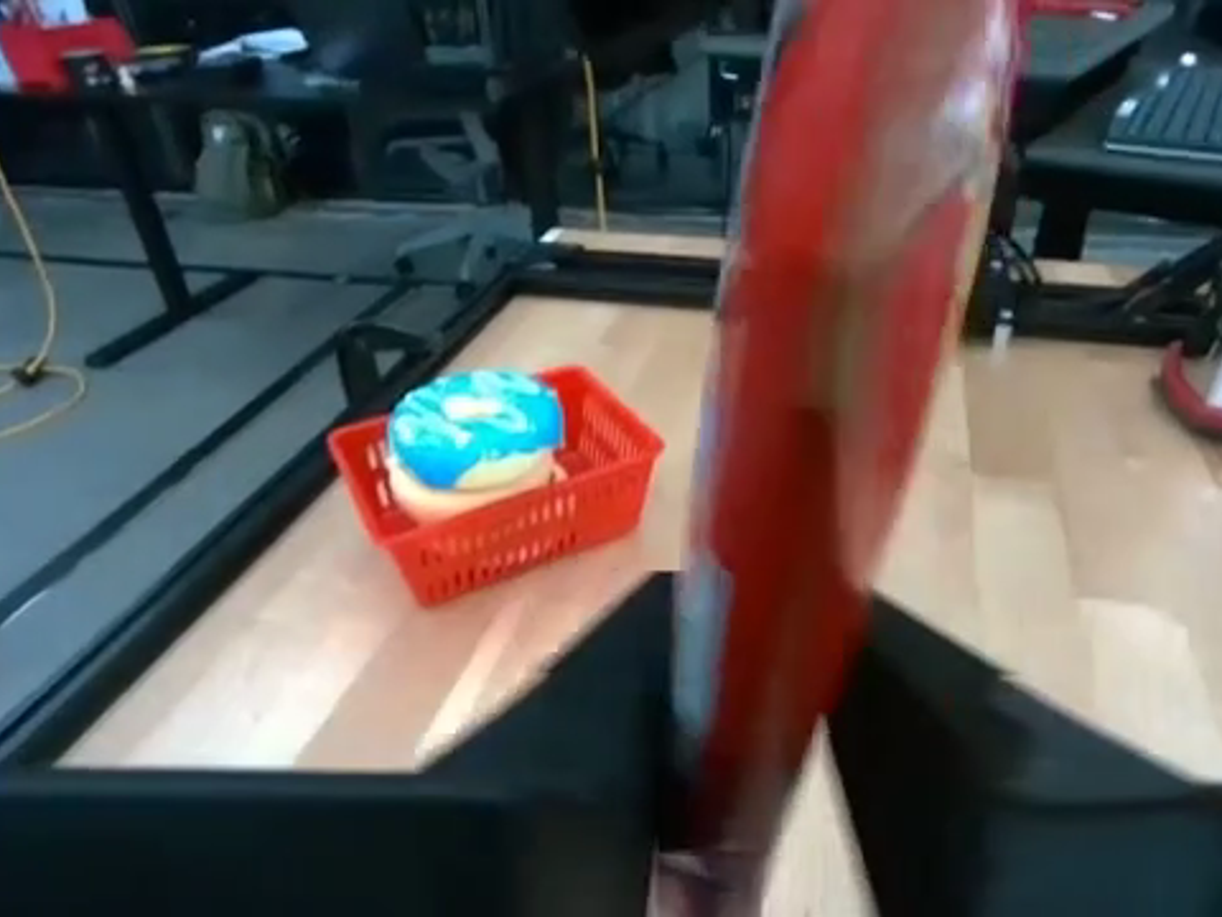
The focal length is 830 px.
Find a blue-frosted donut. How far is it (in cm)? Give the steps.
Position in the image: (474, 424)
Endpoints: (387, 446), (560, 414)
Span in the image = sqrt((560 - 387)^2 + (446 - 414)^2) = 176 px
True span: about 8.3 cm
Distance = focal length * true span / span in the image = 830 * 8.3 / 176 = 39.1 cm
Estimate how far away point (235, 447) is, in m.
2.122
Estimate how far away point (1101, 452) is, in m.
0.520
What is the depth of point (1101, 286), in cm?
68.0
